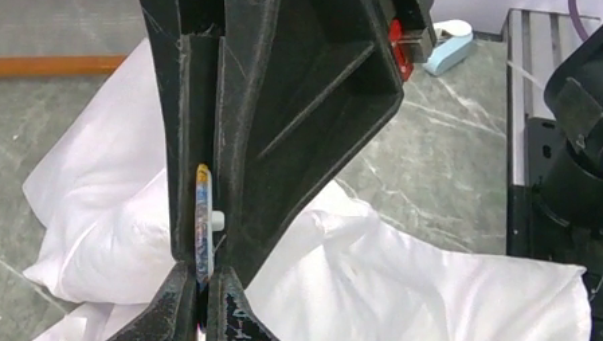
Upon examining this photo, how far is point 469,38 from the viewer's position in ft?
2.017

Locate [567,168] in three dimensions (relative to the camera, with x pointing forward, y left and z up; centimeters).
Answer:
(44.2, -19.0, 0.1)

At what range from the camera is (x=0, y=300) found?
15.61 inches

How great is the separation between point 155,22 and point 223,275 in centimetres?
7.9

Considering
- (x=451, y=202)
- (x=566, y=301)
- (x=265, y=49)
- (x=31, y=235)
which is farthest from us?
(x=451, y=202)

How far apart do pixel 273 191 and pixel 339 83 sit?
3.6 cm

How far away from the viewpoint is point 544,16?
689 mm

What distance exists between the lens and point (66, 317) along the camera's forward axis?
0.387m

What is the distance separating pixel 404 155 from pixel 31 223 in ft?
1.058

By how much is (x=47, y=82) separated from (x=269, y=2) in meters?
0.496

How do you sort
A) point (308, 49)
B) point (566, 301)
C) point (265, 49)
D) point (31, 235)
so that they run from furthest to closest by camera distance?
point (31, 235)
point (566, 301)
point (308, 49)
point (265, 49)

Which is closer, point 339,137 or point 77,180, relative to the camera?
point 339,137

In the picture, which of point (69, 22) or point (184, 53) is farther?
point (69, 22)

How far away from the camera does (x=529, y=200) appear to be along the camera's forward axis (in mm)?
485

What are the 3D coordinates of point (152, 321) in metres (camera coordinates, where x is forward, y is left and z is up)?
(0.098, 0.026, -0.027)

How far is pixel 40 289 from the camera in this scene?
0.405 m

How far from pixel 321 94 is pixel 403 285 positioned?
26.5 cm

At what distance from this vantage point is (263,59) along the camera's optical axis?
0.474ft

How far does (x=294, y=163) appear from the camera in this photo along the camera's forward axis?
17.2 cm

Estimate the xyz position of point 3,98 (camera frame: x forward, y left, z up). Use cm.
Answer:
(54.7, 29.5, 7.2)

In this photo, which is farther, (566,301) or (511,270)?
(511,270)

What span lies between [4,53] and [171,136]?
0.516 meters

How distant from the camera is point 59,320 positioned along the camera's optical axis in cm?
38.9
